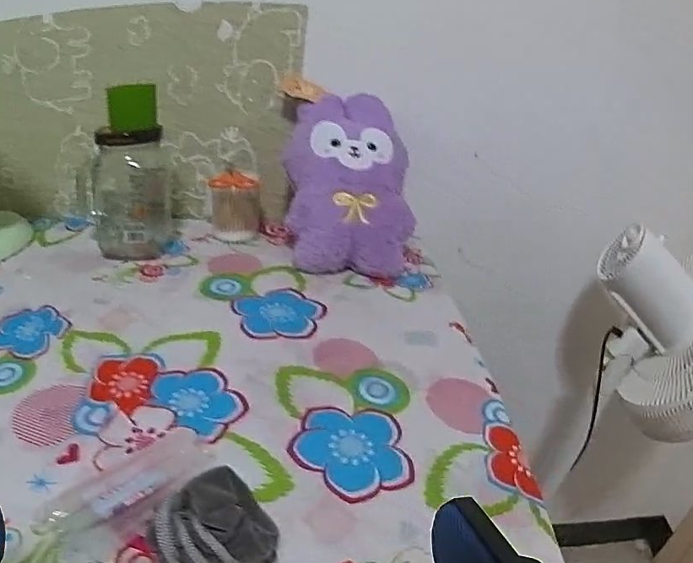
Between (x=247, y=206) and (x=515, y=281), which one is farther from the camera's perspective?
(x=515, y=281)

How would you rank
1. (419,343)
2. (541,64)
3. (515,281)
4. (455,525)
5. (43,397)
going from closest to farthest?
(455,525), (43,397), (419,343), (541,64), (515,281)

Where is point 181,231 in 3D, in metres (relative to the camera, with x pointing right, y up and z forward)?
(-0.196, 0.063, 0.605)

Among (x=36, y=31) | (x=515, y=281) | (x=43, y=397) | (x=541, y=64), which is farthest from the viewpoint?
(x=515, y=281)

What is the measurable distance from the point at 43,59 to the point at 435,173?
52.0cm

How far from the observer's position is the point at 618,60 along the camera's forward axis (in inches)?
24.04

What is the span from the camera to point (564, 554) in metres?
1.070

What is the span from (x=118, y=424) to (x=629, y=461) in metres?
1.062

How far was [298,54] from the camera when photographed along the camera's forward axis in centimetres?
58.3

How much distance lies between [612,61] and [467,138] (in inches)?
10.13

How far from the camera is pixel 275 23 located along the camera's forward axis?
0.563 metres

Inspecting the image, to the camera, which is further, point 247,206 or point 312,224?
point 247,206

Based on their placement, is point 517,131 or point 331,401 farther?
point 517,131

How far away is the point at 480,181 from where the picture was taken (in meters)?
0.673

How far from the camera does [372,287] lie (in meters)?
0.524

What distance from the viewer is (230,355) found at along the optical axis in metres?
0.385

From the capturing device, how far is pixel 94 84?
0.563 meters

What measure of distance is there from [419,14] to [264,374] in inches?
18.51

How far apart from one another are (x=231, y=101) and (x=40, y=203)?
0.972ft

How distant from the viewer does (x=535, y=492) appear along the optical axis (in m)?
0.303

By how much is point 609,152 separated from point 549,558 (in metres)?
0.595

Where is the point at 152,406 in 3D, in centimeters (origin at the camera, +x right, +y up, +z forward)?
(-12.7, -8.2, 32.0)

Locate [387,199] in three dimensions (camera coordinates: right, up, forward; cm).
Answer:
(4.5, 8.5, 54.2)
